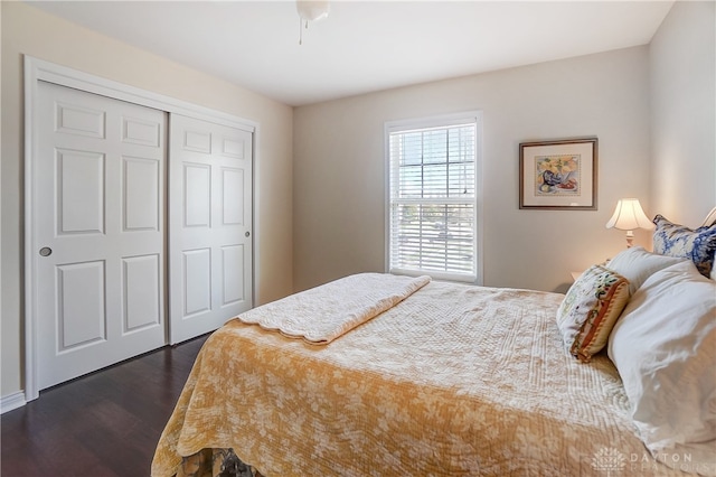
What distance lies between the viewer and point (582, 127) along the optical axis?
2.81 metres

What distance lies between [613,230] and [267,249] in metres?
3.29

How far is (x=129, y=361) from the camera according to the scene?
273cm

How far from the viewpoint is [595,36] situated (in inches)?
98.2

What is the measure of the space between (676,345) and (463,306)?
1061 millimetres

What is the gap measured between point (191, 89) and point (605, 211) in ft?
12.0

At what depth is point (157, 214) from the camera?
292 centimetres

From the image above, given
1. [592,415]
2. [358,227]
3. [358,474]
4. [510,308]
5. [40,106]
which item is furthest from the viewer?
[358,227]

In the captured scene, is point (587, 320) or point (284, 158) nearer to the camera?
point (587, 320)

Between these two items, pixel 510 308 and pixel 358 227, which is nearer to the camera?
pixel 510 308

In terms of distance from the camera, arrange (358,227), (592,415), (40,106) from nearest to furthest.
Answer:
(592,415)
(40,106)
(358,227)

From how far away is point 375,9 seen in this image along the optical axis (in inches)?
85.2

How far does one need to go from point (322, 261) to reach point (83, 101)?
2.54 m

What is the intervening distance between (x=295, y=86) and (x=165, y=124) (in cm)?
130

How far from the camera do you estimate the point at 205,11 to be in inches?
86.6

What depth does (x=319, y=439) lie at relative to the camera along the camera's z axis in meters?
1.09

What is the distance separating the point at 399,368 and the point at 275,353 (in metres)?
0.46

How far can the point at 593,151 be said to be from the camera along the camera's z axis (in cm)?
278

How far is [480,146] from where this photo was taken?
317 centimetres

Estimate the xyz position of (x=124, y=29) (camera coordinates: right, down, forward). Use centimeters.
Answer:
(-163, -146, 241)

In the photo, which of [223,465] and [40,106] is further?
[40,106]

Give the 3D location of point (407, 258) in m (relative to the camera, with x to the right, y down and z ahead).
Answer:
(0.52, 0.20, 3.59)

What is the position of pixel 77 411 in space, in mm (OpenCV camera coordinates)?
(-1662, 1025, 2049)
